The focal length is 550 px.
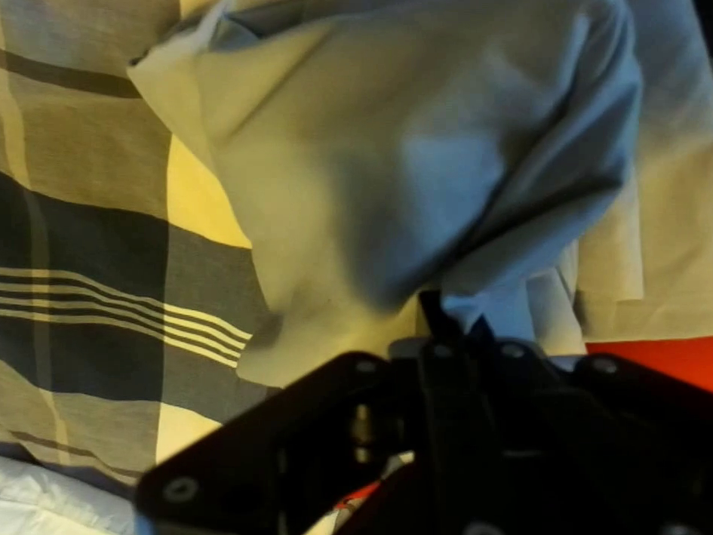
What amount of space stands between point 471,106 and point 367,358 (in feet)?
0.299

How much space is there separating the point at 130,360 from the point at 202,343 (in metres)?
0.057

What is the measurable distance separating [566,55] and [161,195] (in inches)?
8.13

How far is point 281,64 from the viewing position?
0.188 m

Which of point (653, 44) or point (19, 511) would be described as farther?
point (19, 511)

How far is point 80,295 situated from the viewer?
341mm

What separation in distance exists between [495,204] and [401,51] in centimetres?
5.8

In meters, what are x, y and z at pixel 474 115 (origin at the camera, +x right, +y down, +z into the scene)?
(0.036, -0.047, 0.171)

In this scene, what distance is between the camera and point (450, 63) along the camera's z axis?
0.173 metres

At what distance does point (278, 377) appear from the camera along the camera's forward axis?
207 mm

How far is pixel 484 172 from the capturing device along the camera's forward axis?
0.566ft

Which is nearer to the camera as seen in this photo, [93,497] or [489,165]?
[489,165]

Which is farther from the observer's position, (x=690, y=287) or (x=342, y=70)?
(x=690, y=287)

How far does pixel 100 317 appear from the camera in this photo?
1.150 feet

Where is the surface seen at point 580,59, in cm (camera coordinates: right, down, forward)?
(6.8, -6.3, 17.0)

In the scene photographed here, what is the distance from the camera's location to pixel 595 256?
21.2cm

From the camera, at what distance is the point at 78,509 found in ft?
1.418

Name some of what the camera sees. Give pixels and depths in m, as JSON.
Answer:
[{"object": "gray sheet", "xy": [398, 147], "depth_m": 0.171}]
